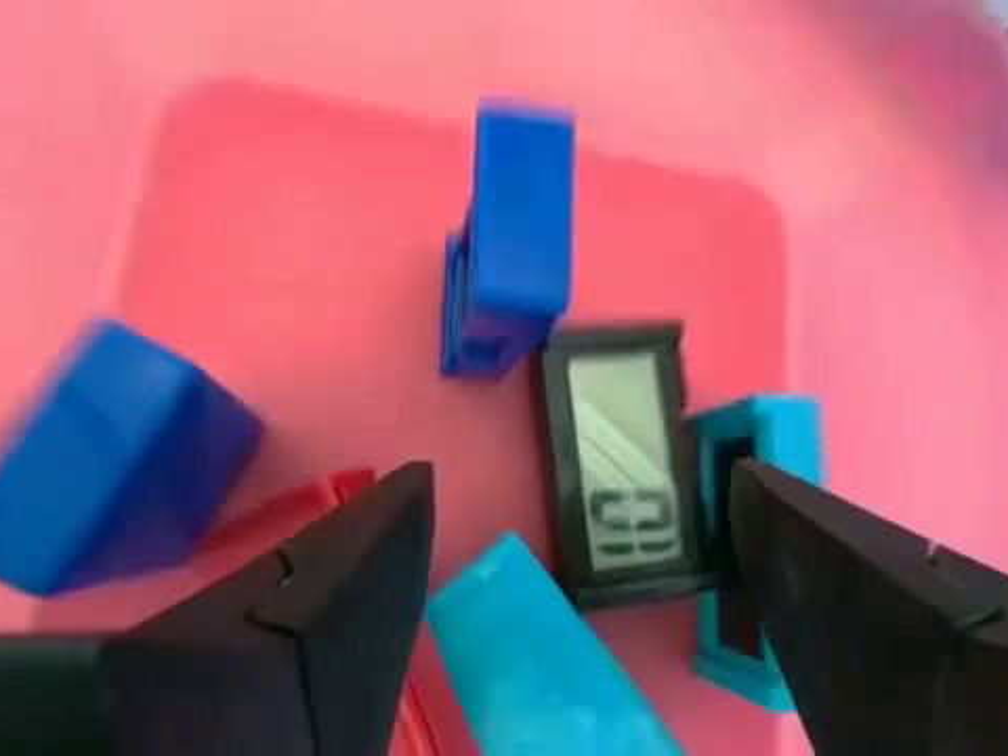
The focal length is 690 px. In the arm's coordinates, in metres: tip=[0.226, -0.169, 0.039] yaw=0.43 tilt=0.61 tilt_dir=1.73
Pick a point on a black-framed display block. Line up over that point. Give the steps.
Black-framed display block: pixel (618, 484)
Going straight down, the gripper lands at: (527, 502)
Error right in the picture ≈ 0.018 m
Error up in the picture ≈ 0.003 m
Picture right, in the arm's axes = (cos(yaw), sin(yaw)) = (cos(0.43), sin(0.43)) = (0.909, 0.417)
Picture up, in the arm's axes = (-sin(yaw), cos(yaw)) = (-0.417, 0.909)
Move = error right * picture right + error up * picture up = 0.018 * (0.909, 0.417) + 0.003 * (-0.417, 0.909) = (0.015, 0.010) m
Goal = tip + move = (0.226, -0.169) + (0.015, 0.010) = (0.241, -0.159) m
Distance to move = sqrt(0.015^2 + 0.010^2) = 0.018 m
Lined up before moving (within 0.02 m)? 0.018 < 0.02, so yes
